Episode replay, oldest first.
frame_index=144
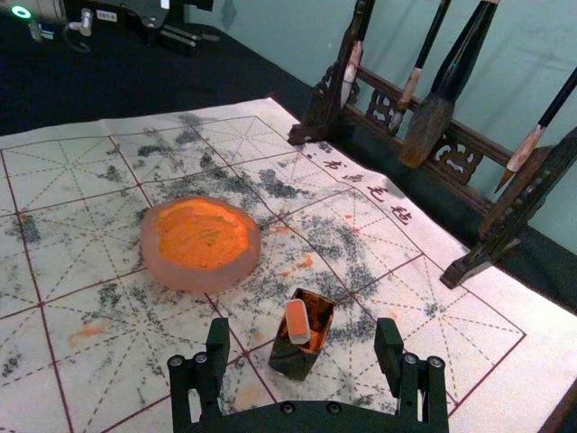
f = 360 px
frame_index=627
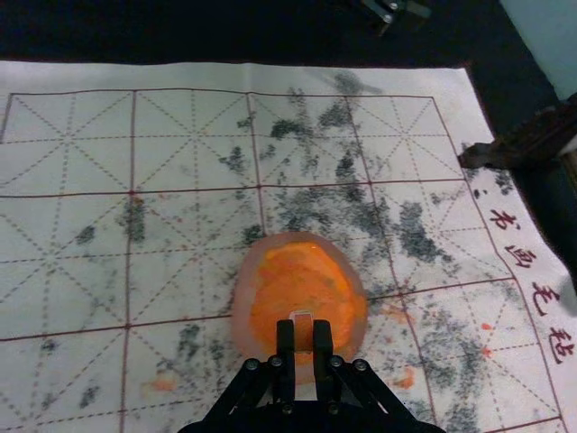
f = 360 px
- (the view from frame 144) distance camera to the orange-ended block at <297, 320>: 18.0 centimetres
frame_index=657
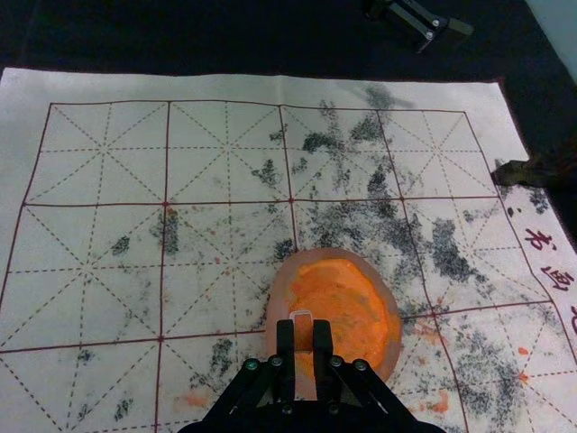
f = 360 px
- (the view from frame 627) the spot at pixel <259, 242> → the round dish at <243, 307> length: 4.9 centimetres
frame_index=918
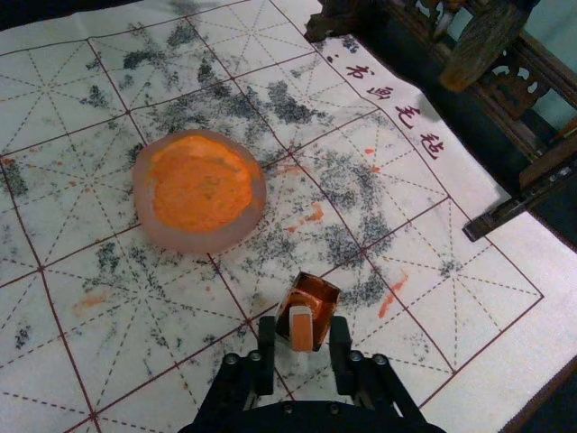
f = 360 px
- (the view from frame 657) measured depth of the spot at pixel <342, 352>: 23.1 centimetres
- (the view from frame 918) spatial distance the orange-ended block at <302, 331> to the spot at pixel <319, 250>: 10.3 centimetres
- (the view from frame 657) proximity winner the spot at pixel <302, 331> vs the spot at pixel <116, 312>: The spot at pixel <302, 331>
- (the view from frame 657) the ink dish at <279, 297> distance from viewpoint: 24.2 centimetres
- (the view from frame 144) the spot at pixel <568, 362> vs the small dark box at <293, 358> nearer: The small dark box at <293, 358>
